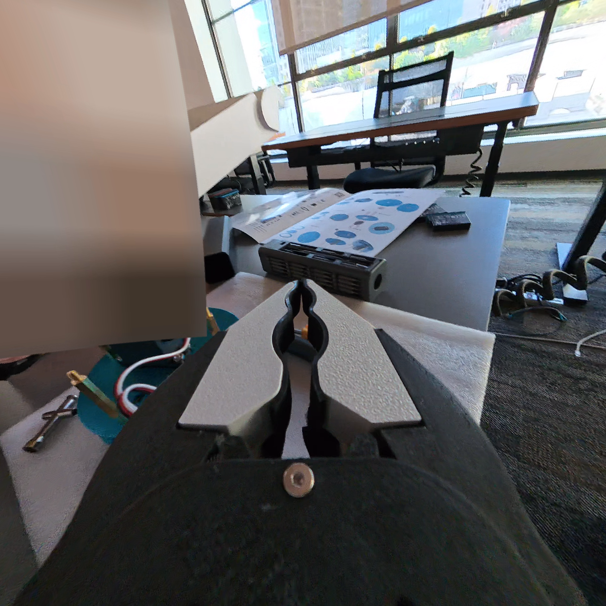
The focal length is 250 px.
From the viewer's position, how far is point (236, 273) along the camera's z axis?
0.386 meters

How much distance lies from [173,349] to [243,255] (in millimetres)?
281

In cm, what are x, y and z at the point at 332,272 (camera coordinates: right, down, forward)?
(3.3, -3.5, 28.6)

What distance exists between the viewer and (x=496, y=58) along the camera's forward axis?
7.396 ft

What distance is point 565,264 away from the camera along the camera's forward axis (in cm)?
126.7

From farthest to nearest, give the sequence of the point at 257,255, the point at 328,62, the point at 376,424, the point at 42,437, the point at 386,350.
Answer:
1. the point at 328,62
2. the point at 257,255
3. the point at 42,437
4. the point at 386,350
5. the point at 376,424

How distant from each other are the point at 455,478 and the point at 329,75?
4022 mm

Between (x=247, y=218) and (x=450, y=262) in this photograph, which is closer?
(x=450, y=262)

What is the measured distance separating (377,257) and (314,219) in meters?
0.193

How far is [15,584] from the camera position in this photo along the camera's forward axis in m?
0.137

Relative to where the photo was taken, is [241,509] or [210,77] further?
[210,77]

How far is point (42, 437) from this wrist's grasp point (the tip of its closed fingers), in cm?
23.5

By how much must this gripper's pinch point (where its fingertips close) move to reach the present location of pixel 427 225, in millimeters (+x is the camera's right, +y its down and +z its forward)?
(203, -113, 258)

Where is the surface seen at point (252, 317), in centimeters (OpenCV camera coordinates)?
(-2.0, 0.6, 10.3)

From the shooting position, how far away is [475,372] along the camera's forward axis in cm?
18.9

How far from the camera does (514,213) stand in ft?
6.259

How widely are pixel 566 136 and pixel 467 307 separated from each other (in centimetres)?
313.3

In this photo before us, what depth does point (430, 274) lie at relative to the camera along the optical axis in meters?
0.305

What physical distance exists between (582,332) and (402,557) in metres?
1.464

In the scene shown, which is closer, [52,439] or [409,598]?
[409,598]

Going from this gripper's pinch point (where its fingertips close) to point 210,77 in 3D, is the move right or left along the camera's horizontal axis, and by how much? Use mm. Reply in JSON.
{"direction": "left", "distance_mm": 1278}

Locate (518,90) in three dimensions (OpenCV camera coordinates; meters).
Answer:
(1.946, -1.920, 2.293)

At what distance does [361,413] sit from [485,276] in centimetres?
29.4

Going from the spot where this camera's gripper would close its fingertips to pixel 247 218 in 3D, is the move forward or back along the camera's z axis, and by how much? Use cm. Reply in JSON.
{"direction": "forward", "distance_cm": 40.5}

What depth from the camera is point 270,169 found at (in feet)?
7.854

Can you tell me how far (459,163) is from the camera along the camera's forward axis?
260.7cm

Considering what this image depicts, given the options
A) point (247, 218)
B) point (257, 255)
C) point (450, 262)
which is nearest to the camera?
point (450, 262)
